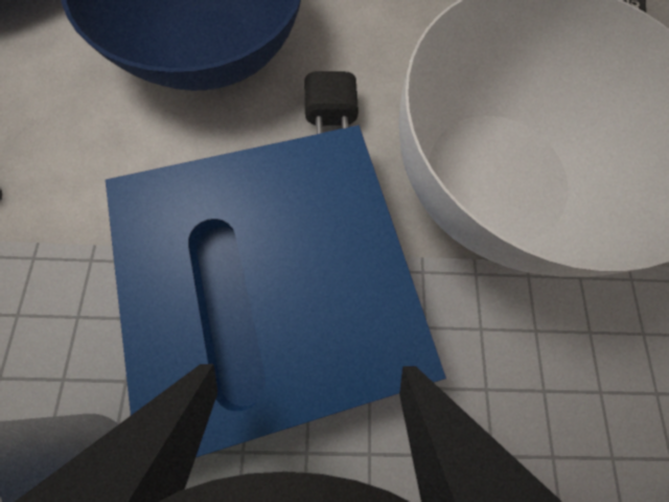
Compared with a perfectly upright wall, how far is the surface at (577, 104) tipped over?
34°
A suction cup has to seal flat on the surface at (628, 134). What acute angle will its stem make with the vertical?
62°
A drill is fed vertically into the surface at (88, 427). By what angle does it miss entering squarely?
82°
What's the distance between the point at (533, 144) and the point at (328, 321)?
0.205 metres
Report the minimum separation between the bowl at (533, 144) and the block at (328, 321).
0.018 metres
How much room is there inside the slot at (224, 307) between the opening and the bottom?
0.015 metres
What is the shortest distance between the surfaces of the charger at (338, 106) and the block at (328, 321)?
0.005 metres
